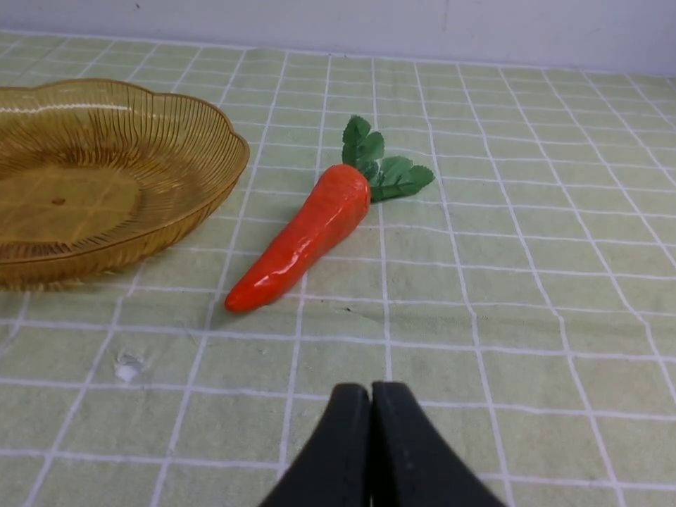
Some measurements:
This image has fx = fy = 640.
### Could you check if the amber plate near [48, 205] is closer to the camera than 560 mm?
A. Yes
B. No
A. Yes

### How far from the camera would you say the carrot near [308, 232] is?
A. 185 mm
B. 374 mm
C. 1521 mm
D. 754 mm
B. 374 mm

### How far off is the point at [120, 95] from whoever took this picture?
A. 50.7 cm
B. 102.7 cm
A. 50.7 cm

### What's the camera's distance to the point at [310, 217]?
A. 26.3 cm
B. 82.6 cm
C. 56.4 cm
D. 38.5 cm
D. 38.5 cm

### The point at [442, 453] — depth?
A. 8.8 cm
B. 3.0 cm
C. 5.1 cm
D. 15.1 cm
A. 8.8 cm

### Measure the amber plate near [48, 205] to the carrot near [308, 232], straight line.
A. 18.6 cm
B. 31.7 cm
A. 18.6 cm

